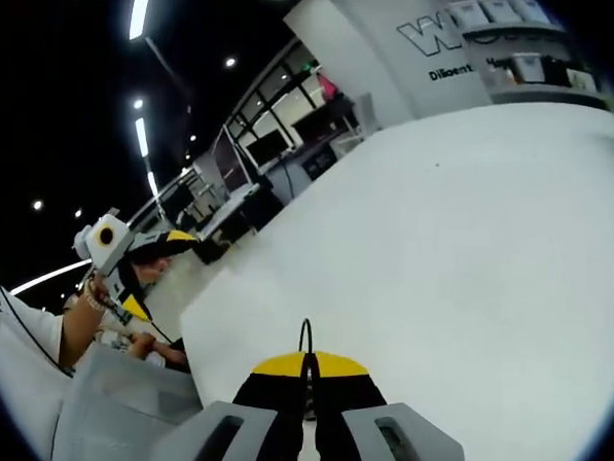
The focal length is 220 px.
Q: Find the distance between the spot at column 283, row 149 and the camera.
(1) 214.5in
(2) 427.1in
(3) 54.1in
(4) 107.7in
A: (4) 107.7in
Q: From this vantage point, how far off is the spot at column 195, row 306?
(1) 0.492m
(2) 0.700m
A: (1) 0.492m
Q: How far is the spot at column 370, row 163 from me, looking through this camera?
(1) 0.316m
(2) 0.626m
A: (2) 0.626m
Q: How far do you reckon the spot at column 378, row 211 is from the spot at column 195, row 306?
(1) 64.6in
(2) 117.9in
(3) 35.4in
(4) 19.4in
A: (4) 19.4in
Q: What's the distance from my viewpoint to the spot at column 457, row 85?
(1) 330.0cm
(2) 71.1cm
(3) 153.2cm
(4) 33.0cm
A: (2) 71.1cm
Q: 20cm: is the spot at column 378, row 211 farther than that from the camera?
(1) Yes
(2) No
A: (1) Yes
